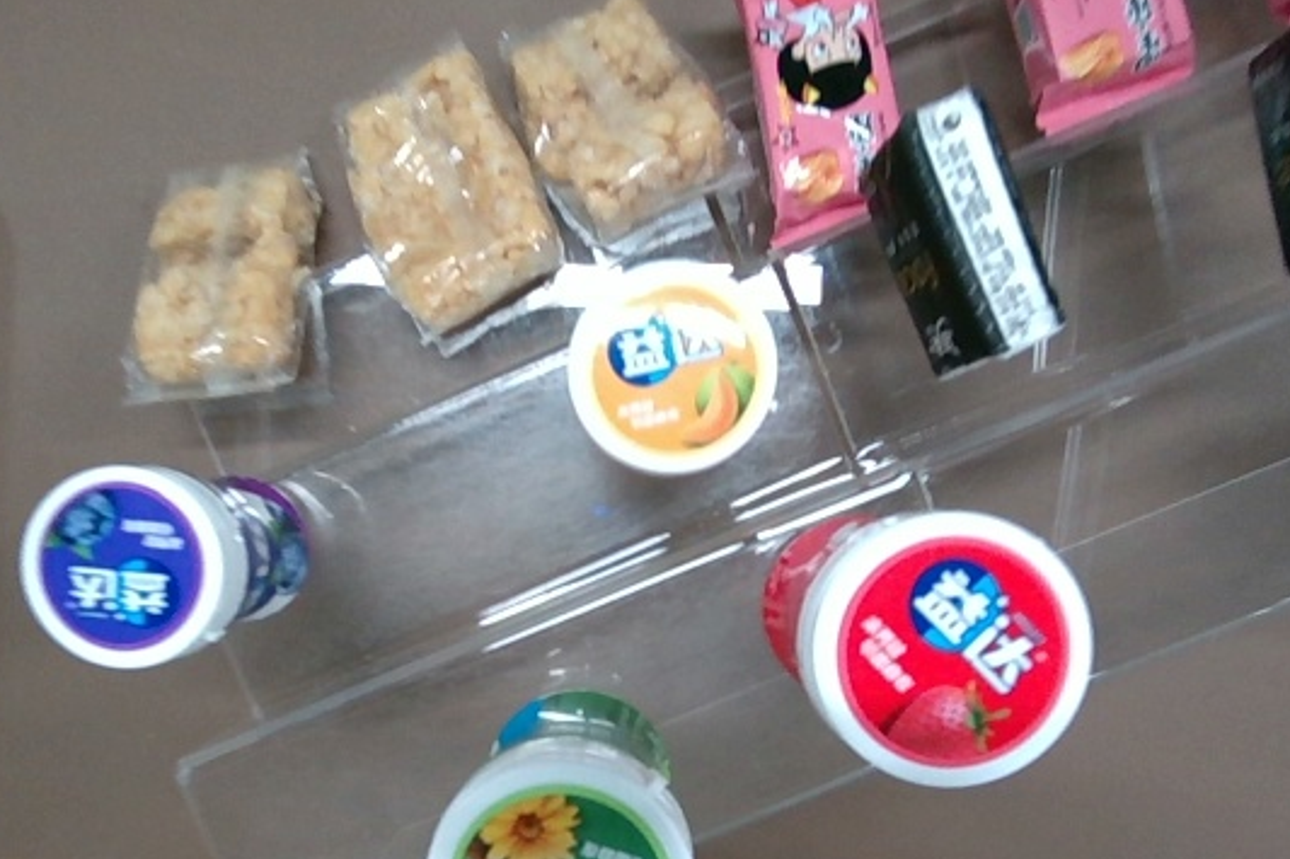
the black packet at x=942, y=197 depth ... 26 centimetres
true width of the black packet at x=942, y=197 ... 4 centimetres
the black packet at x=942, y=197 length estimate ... 7 centimetres
